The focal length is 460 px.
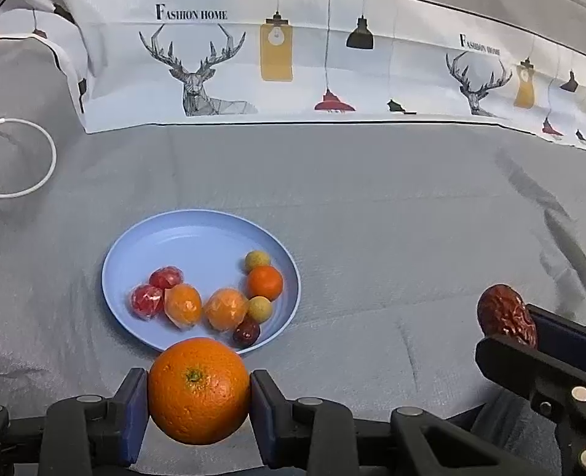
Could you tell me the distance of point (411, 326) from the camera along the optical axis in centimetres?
48.6

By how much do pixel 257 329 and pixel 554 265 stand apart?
47.9 centimetres

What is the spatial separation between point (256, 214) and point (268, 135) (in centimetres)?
20.4

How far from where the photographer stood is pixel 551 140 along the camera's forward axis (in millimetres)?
972

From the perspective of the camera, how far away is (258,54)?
2.625 feet

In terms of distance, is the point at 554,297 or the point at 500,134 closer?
the point at 554,297

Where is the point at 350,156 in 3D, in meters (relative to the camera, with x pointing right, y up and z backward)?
(0.095, 0.130, -0.725)

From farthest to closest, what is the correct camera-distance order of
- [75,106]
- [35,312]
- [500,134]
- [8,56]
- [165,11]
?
[500,134]
[165,11]
[75,106]
[8,56]
[35,312]

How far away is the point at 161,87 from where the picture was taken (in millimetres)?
748

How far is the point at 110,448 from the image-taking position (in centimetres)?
8.8

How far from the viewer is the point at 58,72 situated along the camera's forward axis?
547 millimetres

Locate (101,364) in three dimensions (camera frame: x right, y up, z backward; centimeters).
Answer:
(-16.6, -11.2, -36.7)

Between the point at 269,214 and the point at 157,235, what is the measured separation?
152 mm

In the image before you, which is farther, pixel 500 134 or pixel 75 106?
pixel 500 134

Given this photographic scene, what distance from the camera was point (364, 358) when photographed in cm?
44.4

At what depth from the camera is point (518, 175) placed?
2.574 ft

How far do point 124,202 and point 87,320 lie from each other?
0.196 meters
